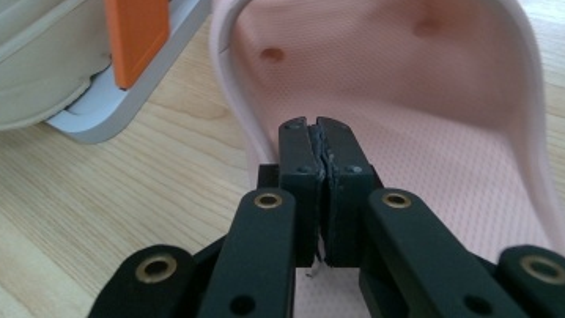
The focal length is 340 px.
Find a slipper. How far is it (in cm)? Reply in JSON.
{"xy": [372, 33], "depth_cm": 16.6}
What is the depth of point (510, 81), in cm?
10.5
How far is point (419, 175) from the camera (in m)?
0.121
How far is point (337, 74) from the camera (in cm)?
16.5
